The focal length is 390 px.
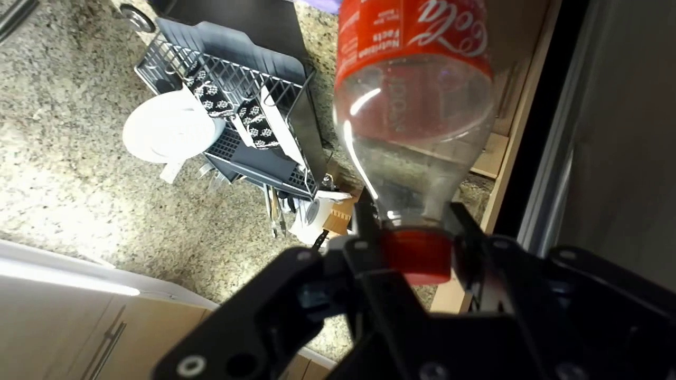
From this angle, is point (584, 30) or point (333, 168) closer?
point (584, 30)

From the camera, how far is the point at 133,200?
1168 mm

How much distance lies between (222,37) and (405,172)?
751 mm

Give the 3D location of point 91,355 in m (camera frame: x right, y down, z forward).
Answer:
(-0.514, 0.341, 0.799)

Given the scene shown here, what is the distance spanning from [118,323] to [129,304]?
0.138 ft

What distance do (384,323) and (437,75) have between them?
0.326ft

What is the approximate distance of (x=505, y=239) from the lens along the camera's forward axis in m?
0.13

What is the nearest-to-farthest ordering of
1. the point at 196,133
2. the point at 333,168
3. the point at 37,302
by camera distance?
the point at 37,302, the point at 196,133, the point at 333,168

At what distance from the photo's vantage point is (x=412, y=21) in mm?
148

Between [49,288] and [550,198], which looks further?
[550,198]

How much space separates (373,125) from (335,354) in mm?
1414

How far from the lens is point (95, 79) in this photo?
92.1 centimetres

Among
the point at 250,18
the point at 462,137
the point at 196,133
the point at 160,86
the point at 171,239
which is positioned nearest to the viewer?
the point at 462,137

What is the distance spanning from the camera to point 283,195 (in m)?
1.14

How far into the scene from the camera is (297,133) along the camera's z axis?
33.13 inches

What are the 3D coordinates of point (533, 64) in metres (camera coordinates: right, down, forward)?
(0.533, -0.350, 1.072)

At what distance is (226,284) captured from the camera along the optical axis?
155.0 centimetres

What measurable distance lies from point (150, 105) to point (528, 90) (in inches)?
37.47

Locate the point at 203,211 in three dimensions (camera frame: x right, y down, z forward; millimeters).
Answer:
(-545, 81, 1534)

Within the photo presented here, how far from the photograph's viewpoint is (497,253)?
12.1 centimetres

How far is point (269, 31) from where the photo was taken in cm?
76.8

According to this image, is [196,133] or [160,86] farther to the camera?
[196,133]

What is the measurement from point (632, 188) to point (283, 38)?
703mm
